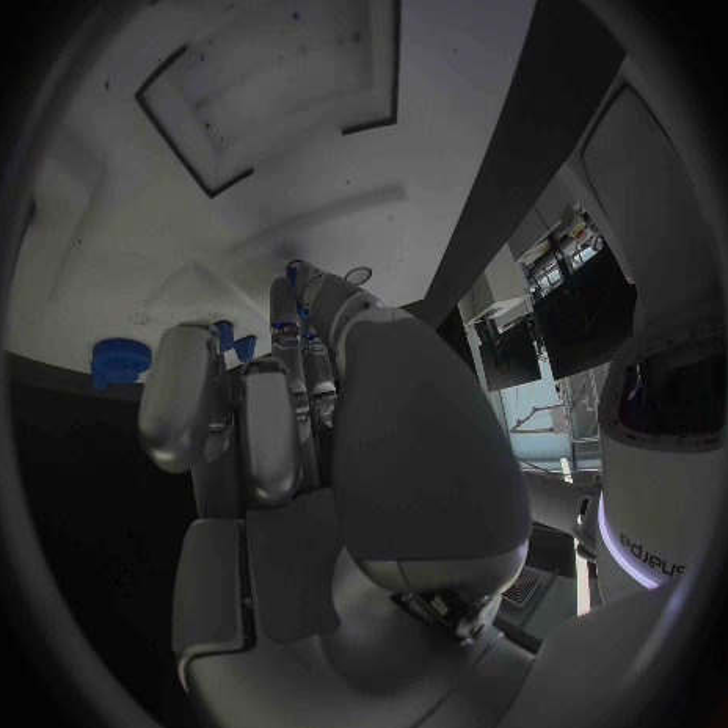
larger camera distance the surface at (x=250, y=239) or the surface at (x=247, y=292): surface at (x=247, y=292)
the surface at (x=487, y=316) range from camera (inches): 59.0
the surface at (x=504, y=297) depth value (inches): 49.5
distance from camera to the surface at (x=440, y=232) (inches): 5.8
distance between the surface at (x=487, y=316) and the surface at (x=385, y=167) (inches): 68.0
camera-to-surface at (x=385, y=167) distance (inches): 3.4
